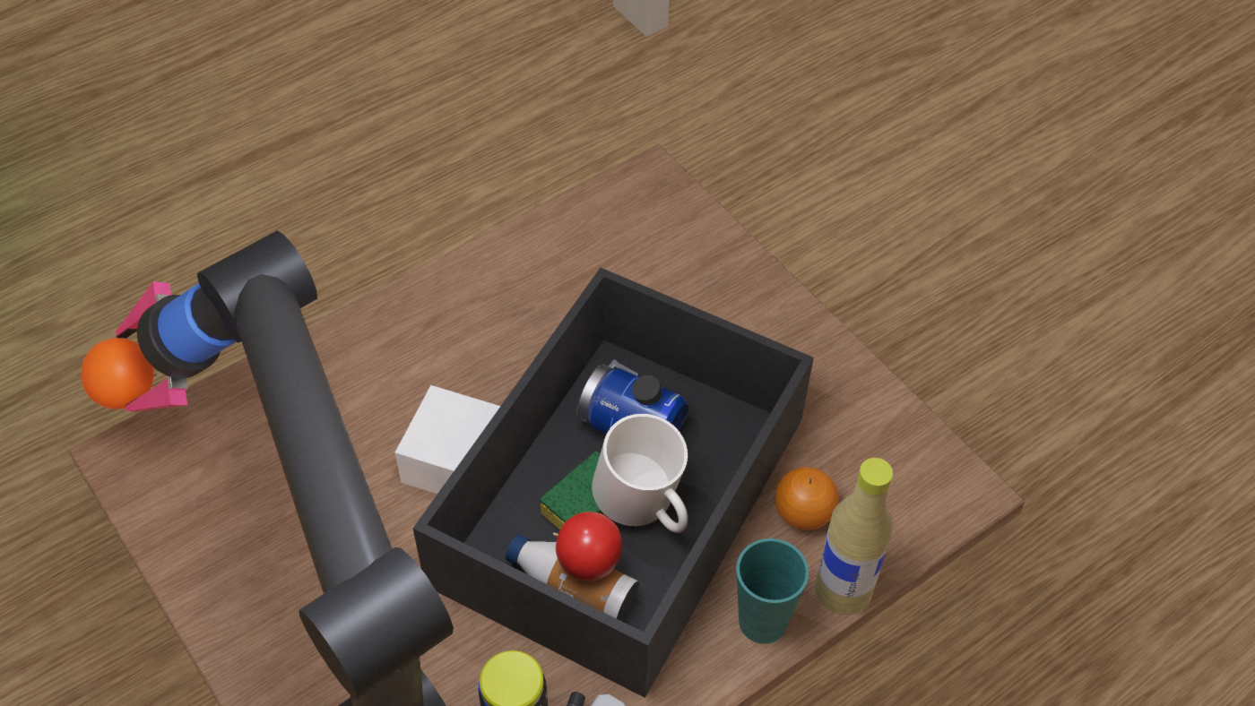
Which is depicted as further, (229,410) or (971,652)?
(971,652)

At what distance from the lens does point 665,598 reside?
139.2 centimetres

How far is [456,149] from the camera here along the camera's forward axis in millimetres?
3056

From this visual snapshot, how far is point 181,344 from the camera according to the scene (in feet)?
4.673

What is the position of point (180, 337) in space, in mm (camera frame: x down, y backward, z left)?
(-15, -1419, 432)

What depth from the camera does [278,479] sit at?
160.6 cm

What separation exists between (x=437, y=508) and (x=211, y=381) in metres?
0.393

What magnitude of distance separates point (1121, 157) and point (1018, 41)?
1.278ft

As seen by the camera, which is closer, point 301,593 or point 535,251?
point 301,593

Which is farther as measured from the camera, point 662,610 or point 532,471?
point 532,471

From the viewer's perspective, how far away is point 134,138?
10.049ft

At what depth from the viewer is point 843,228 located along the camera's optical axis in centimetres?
293.9

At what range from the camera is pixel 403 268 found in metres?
2.862

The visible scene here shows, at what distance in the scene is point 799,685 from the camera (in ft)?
7.718

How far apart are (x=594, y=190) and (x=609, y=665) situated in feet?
2.192

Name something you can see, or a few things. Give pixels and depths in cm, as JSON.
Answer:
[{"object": "cap", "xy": [646, 390], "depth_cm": 157.1}, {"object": "bottle", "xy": [856, 542], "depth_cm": 140.3}]

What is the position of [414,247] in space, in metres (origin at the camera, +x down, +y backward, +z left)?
(-0.208, -2.893, 0.420)

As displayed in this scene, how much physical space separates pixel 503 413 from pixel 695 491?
9.29 inches
